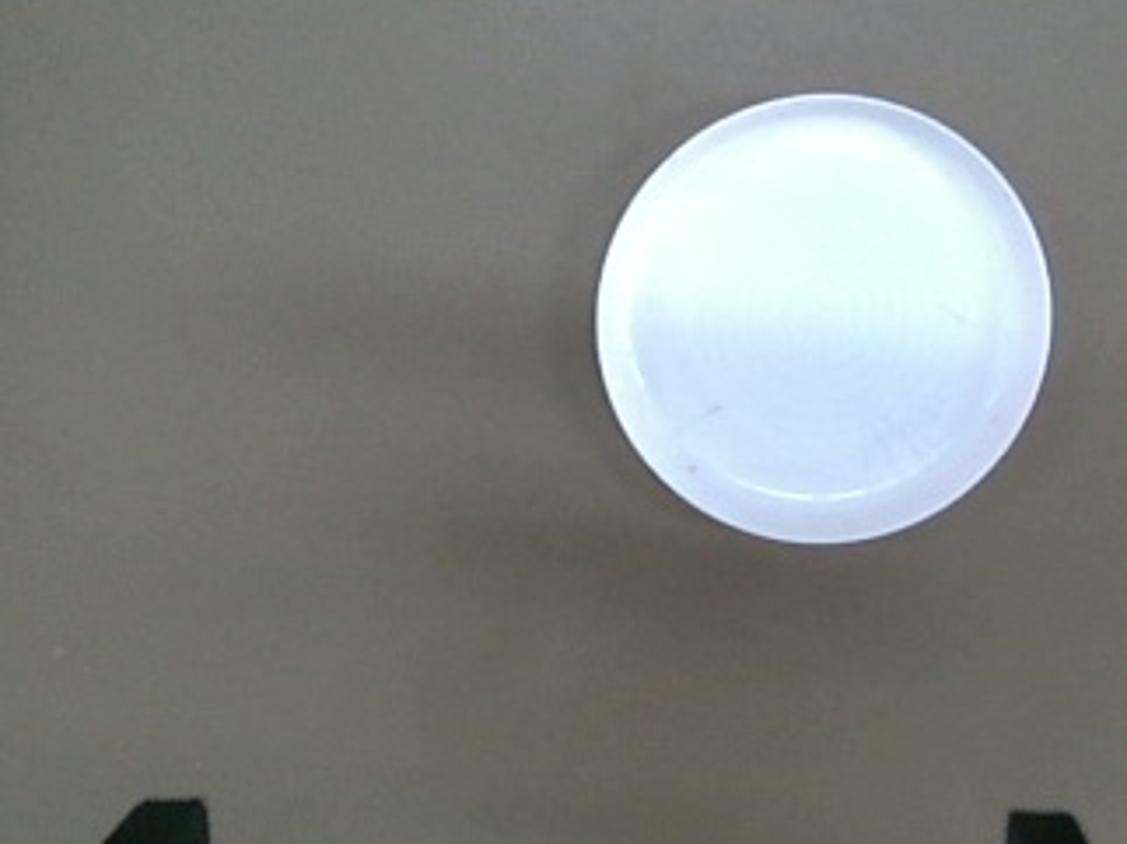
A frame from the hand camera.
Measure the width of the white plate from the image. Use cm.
18 cm
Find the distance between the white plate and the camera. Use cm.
56 cm
